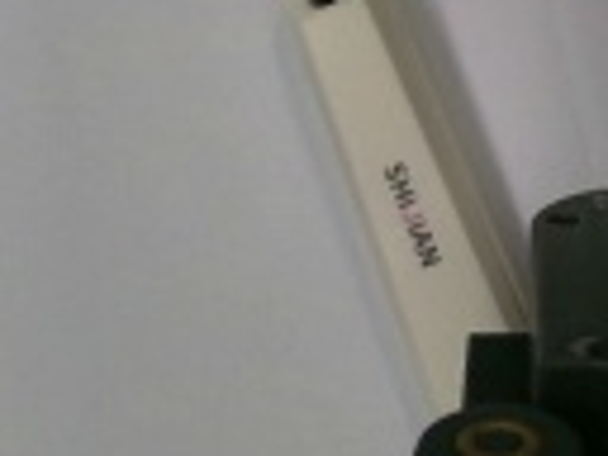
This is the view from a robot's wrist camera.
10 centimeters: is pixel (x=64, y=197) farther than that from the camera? yes
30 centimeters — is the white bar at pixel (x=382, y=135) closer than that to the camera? yes
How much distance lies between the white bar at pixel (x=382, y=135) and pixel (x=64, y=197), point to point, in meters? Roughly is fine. 0.04
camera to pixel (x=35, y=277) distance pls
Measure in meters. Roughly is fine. 0.14
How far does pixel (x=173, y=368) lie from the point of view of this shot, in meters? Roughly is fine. 0.13
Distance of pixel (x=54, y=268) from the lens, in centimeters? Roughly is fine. 14
